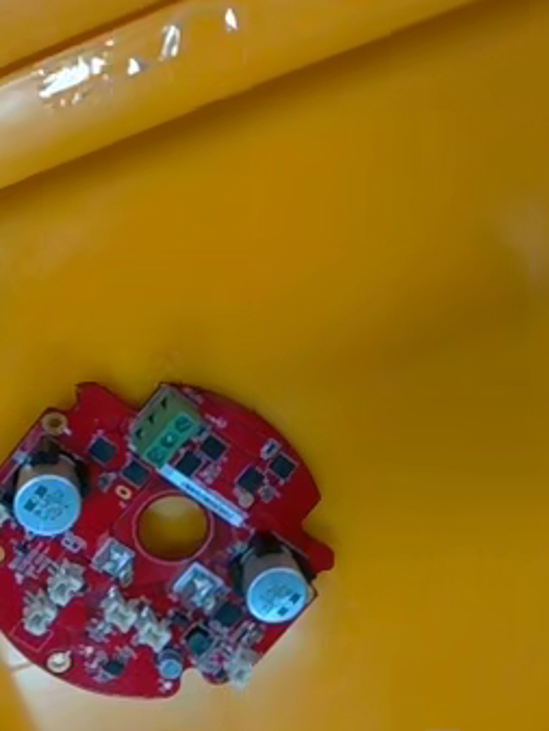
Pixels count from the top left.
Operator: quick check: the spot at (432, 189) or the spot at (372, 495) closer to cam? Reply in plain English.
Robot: Of the spot at (432, 189) and the spot at (372, 495), nearest the camera position is the spot at (432, 189).
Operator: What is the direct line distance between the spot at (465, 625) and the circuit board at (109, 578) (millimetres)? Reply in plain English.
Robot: The vector from the spot at (465, 625) to the circuit board at (109, 578) has a length of 108 mm.
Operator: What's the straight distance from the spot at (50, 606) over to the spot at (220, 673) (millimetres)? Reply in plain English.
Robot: The straight-line distance between the spot at (50, 606) and the spot at (220, 673) is 53 mm.
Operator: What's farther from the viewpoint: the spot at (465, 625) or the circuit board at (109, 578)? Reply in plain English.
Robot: Between the spot at (465, 625) and the circuit board at (109, 578), the more distant from the lens is the spot at (465, 625).
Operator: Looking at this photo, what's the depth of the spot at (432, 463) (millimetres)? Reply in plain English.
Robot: The distance between the lens and the spot at (432, 463) is 233 mm.
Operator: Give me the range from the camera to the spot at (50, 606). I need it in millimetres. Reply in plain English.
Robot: The distance from the camera to the spot at (50, 606) is 216 mm.
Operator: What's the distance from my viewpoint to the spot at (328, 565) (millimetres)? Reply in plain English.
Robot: The image puts the spot at (328, 565) at a depth of 236 mm.
